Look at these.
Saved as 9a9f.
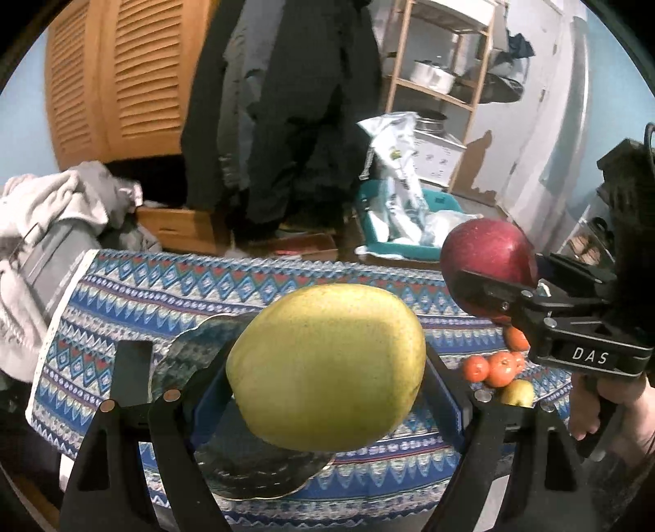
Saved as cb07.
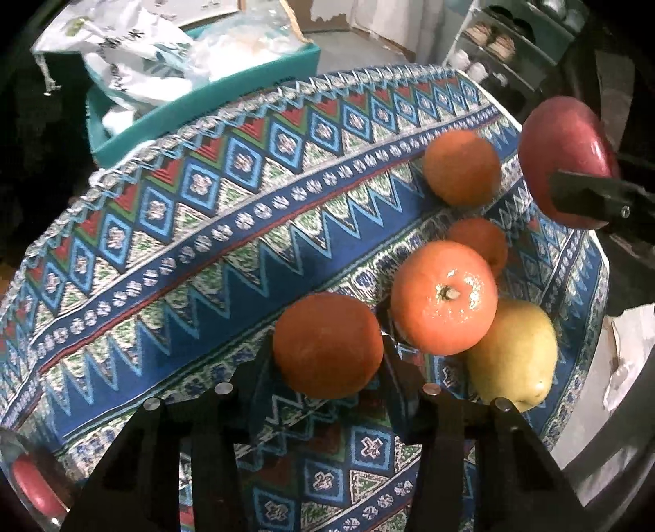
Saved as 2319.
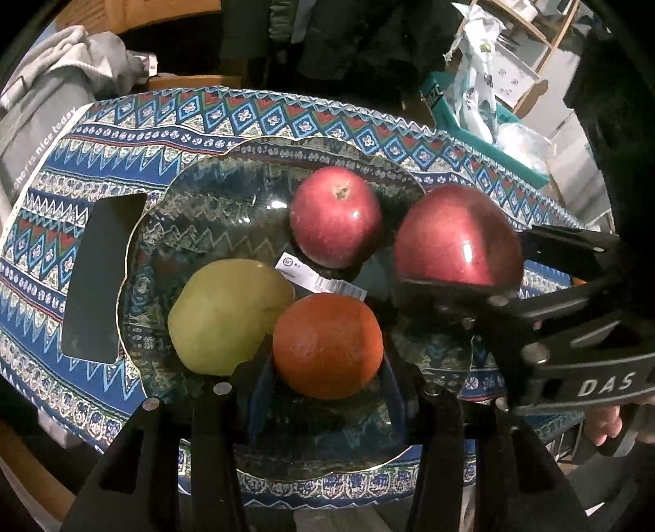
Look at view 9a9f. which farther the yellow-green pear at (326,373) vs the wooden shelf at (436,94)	The wooden shelf
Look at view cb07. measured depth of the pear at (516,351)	0.102 meters
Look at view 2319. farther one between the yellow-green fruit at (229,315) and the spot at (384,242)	The spot at (384,242)
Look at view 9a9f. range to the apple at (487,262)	0.125 meters
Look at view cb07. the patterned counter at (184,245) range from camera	0.144 meters
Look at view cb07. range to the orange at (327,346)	0.090 meters
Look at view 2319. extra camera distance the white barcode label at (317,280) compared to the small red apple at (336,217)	0.038 meters
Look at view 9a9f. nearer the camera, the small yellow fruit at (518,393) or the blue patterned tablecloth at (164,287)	The small yellow fruit
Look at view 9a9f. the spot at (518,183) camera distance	1.409 meters
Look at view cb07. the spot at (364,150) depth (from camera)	0.192 meters
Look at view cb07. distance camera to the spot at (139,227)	0.136 meters
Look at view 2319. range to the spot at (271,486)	0.120 meters
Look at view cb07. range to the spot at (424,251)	0.128 meters
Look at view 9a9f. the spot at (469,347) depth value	0.396 meters
